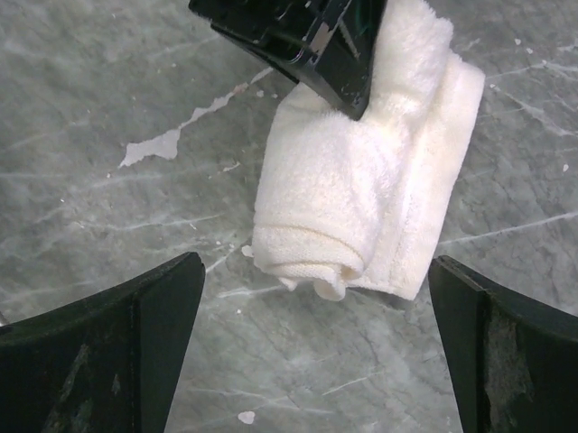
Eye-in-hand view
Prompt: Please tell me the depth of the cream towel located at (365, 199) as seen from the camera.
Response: 19.5 cm

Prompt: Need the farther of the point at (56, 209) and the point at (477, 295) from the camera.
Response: The point at (56, 209)

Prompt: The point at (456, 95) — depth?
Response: 21.4 cm

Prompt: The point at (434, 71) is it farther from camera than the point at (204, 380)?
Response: No

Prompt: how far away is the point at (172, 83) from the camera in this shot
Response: 23.8 cm

